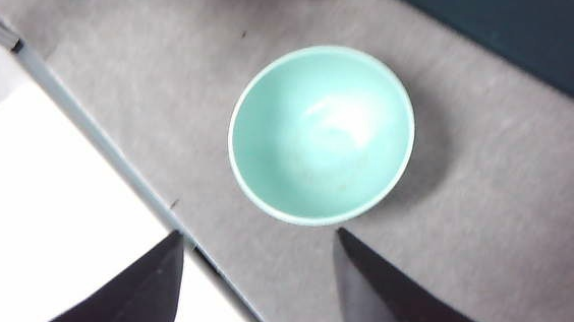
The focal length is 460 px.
Can you confirm the jaws are lined up with the teal bowl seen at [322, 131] to within 0.04 m? Yes or no?

no

How far forward, along the gripper's axis, is the teal bowl from the tips of the jaws? Use a full sentence.

The gripper's remaining advance to be level with the teal bowl is 0.223 m.

